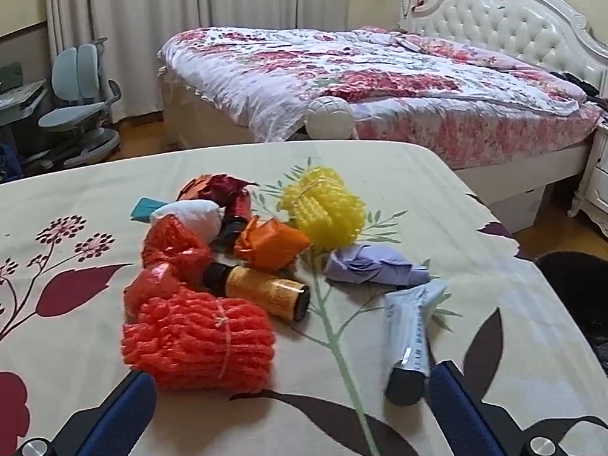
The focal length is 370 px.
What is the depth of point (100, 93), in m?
2.140
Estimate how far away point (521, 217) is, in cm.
140.6
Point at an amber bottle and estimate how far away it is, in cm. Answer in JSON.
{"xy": [264, 287], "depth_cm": 23.2}
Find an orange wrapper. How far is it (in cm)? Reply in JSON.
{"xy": [270, 241], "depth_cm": 23.2}
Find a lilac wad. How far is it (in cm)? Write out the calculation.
Pixel: (374, 269)
Endpoints: (326, 260), (428, 269)
Apparent size = sqrt((428 - 326)^2 + (269 - 260)^2) = 102 px
Actual size ≈ 7.5 cm
Depth = focal length * actual size / apparent size = 370 * 7.5 / 102 = 27.2 cm
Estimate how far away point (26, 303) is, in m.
0.250
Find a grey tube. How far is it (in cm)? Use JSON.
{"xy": [410, 341], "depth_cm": 18.5}
